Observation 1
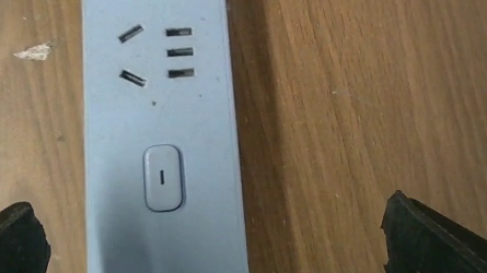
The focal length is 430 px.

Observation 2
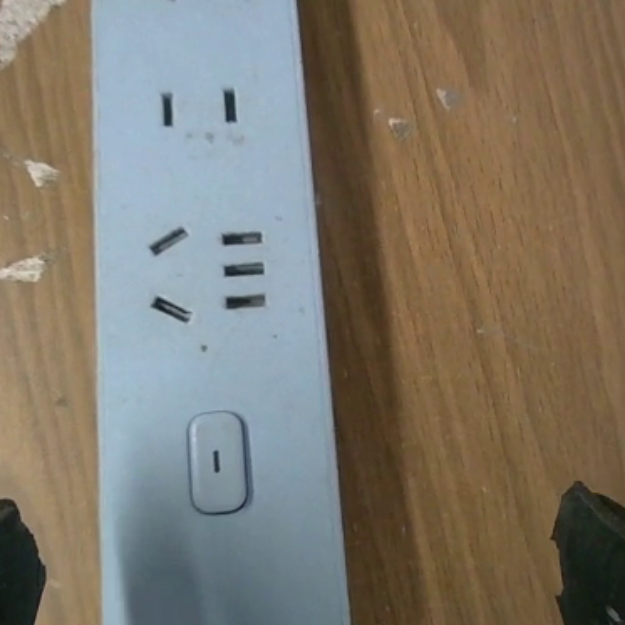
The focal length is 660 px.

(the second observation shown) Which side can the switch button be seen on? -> left
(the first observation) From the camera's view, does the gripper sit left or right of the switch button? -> right
